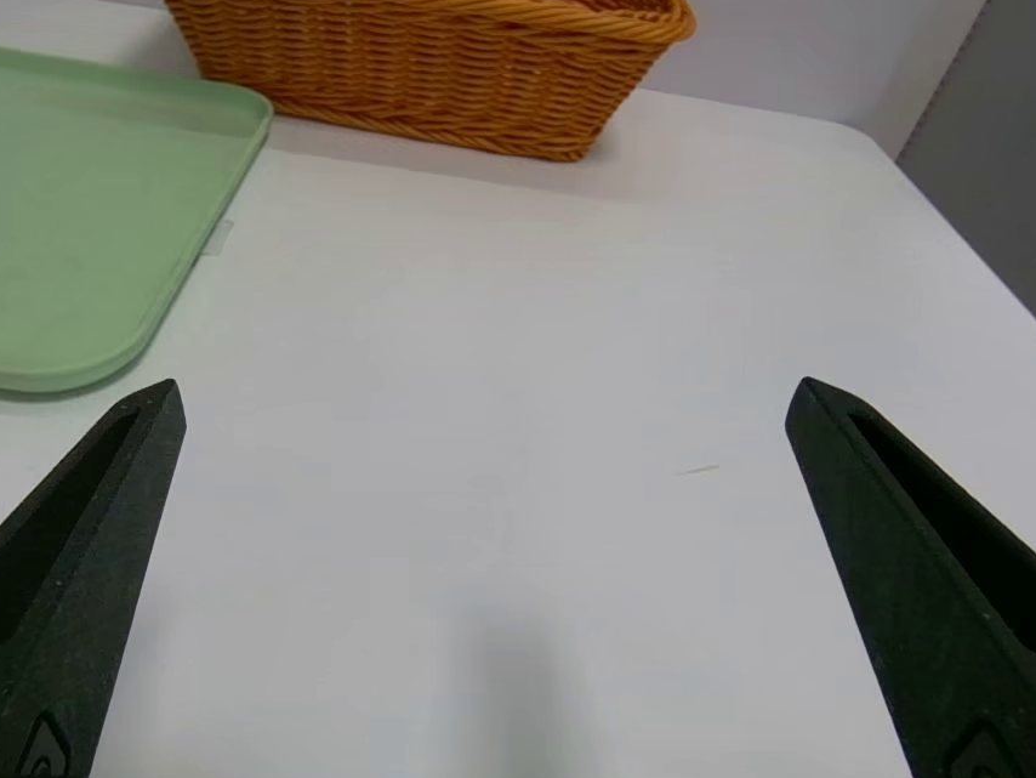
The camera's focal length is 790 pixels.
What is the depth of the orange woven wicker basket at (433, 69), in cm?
43.0
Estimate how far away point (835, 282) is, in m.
0.395
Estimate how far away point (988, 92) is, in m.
0.576
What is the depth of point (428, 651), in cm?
20.9
